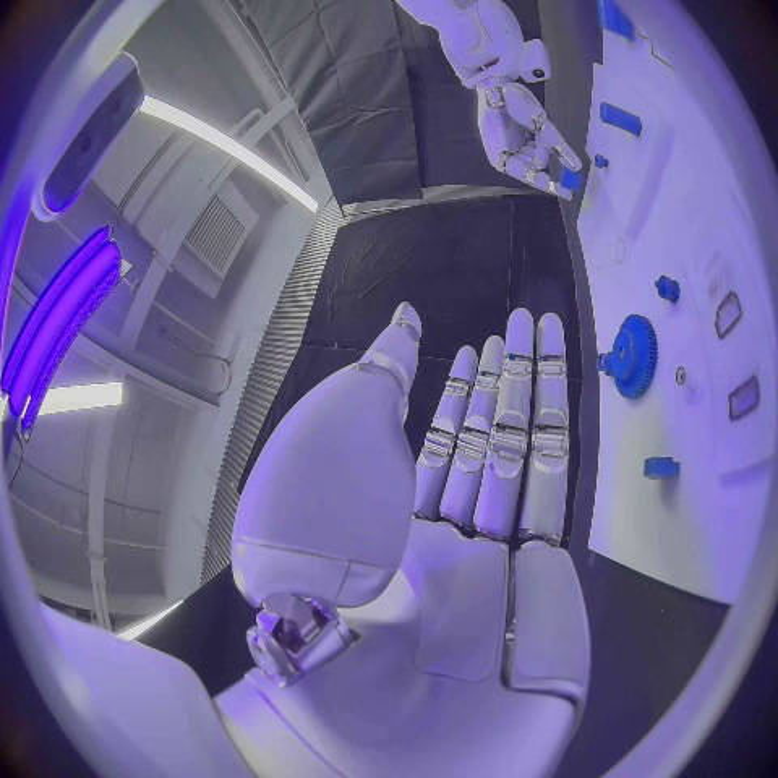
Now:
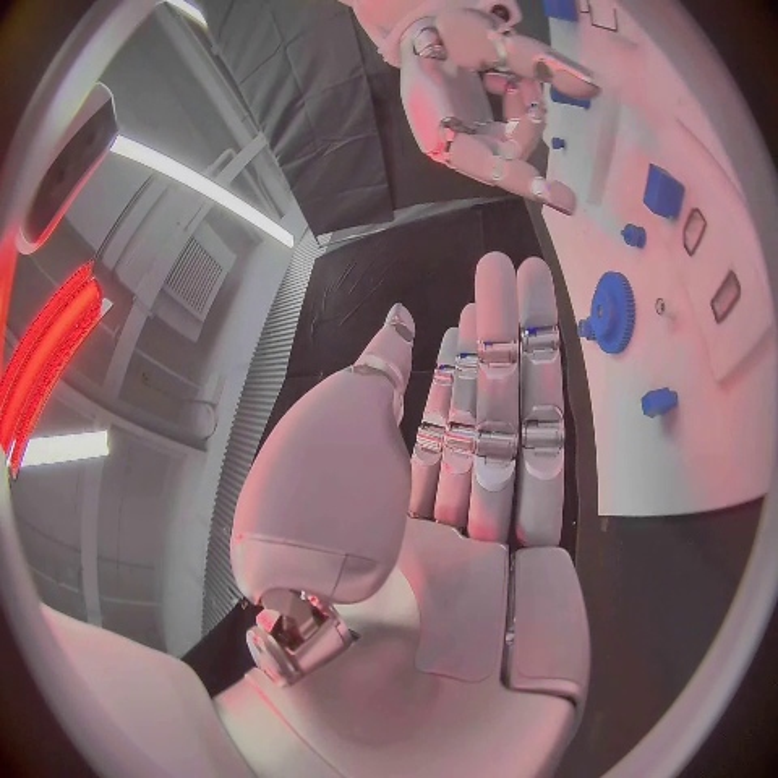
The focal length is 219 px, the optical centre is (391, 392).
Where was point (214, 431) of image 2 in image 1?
[228, 388]
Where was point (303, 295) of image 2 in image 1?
[324, 263]
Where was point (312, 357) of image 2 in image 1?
[328, 327]
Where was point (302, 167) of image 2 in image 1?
[330, 134]
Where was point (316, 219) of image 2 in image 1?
[342, 188]
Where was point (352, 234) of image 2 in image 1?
[378, 206]
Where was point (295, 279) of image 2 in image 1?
[317, 246]
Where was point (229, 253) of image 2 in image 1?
[251, 213]
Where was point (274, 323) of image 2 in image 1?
[293, 288]
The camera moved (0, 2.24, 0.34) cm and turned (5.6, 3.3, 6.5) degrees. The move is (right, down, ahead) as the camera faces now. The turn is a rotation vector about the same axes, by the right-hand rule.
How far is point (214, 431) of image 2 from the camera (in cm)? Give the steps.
In image 1: (228, 388)
Lens distortion: too large to triangulate
Depth by eye ≈ 120.2 cm
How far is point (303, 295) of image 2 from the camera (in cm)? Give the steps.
In image 1: (324, 263)
Lens distortion: too large to triangulate
Depth by eye ≈ 128.4 cm
